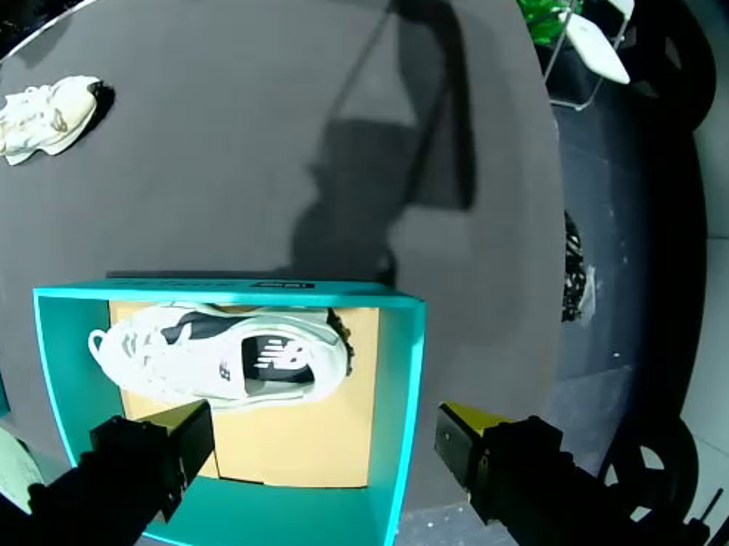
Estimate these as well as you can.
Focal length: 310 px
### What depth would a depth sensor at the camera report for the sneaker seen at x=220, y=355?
240 mm

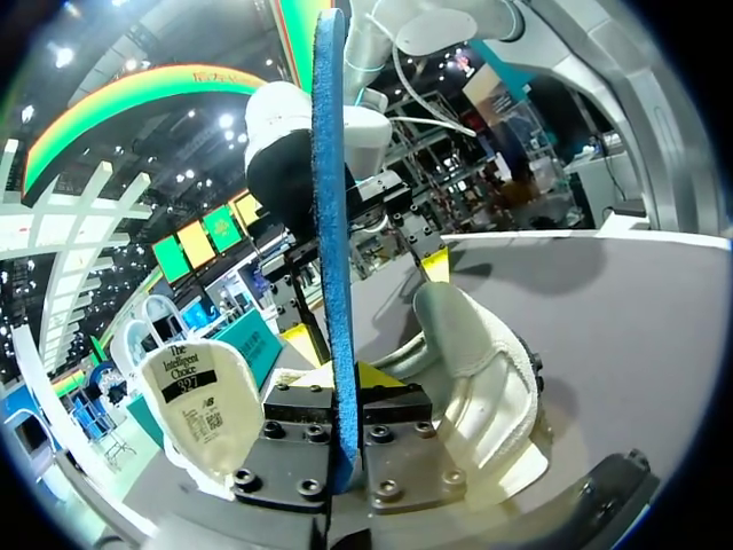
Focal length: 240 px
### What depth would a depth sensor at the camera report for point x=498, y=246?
427 mm

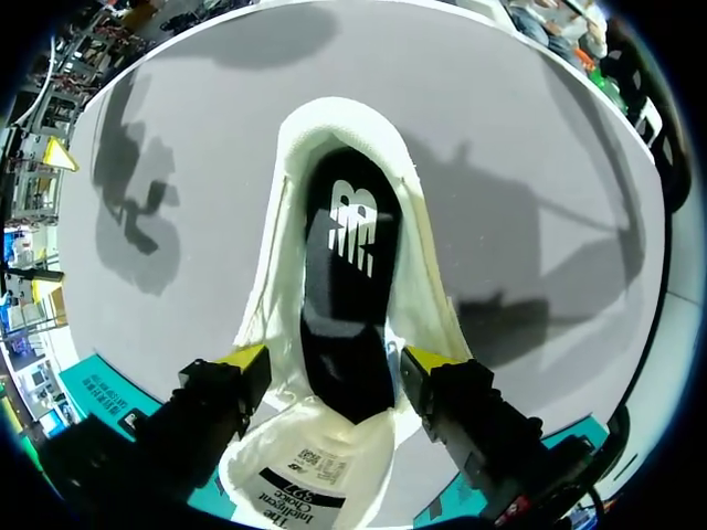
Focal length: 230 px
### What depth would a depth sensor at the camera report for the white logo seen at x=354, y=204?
145 mm

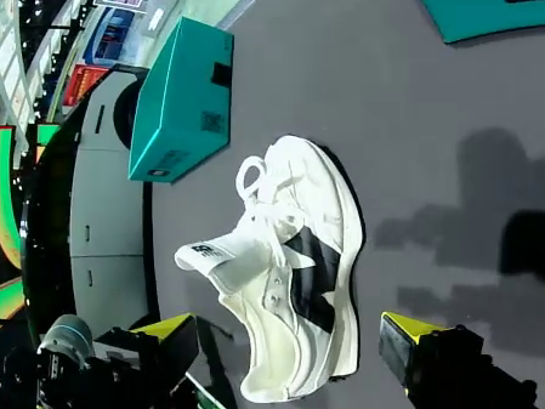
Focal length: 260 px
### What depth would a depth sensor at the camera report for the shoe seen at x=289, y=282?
213 mm

